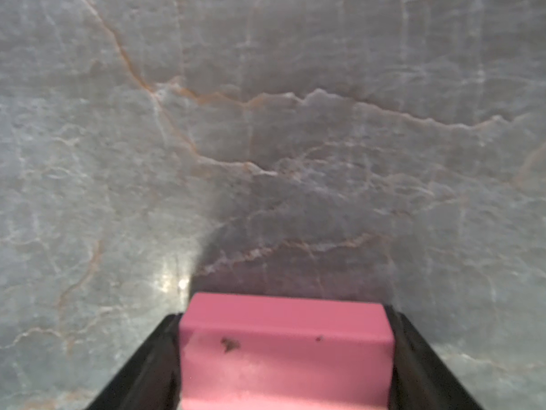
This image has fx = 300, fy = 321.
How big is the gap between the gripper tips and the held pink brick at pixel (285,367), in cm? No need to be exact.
1
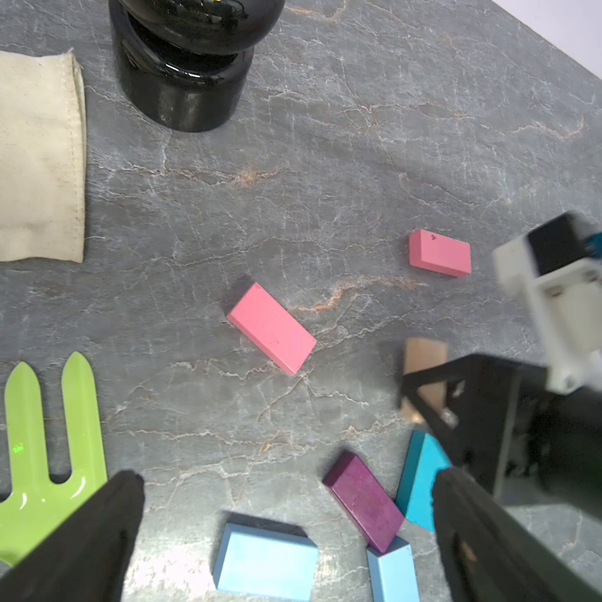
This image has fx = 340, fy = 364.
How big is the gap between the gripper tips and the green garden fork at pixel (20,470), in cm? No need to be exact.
16
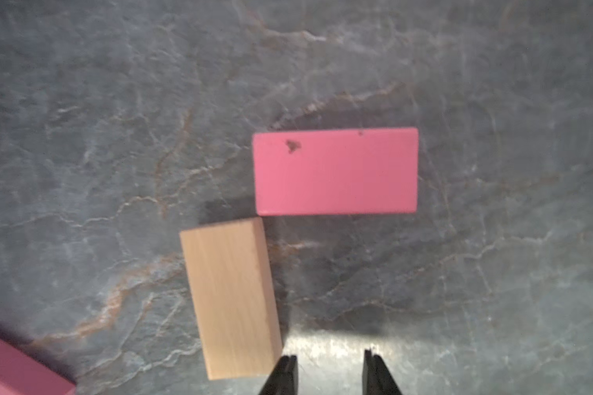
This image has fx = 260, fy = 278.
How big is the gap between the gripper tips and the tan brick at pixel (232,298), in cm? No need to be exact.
5
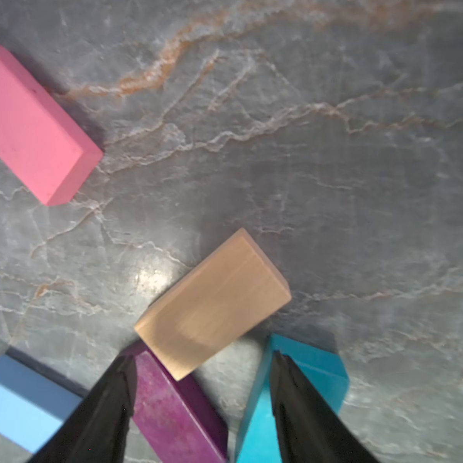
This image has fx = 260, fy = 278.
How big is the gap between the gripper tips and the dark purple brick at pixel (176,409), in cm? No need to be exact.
3
